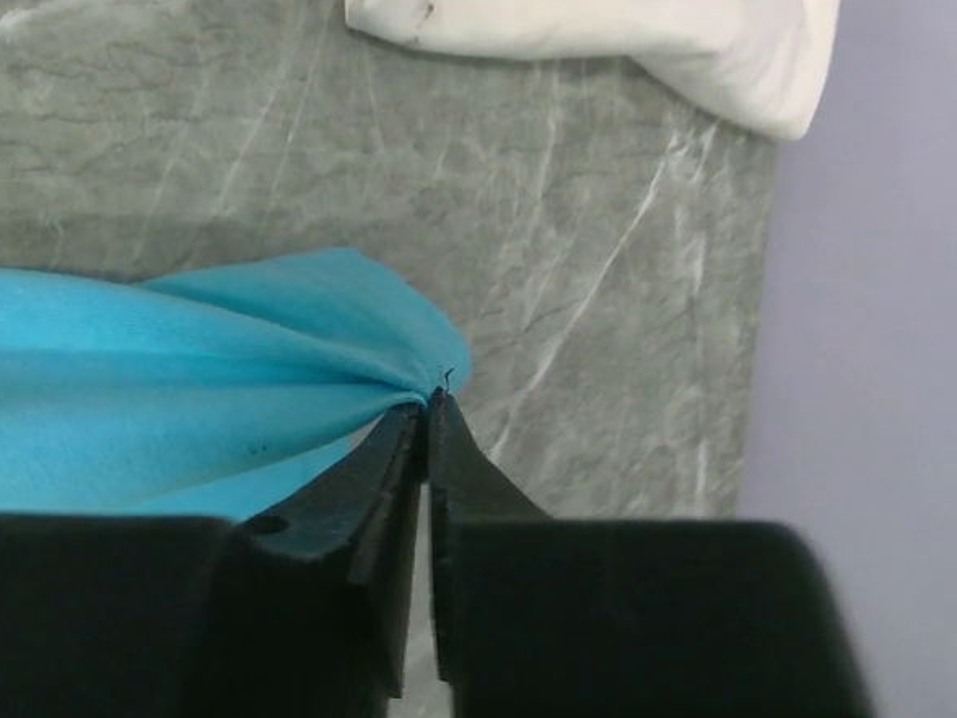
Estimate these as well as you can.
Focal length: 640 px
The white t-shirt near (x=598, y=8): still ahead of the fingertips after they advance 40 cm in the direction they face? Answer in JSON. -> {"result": false}
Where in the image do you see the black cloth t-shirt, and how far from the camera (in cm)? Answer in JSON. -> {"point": null, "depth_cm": null}
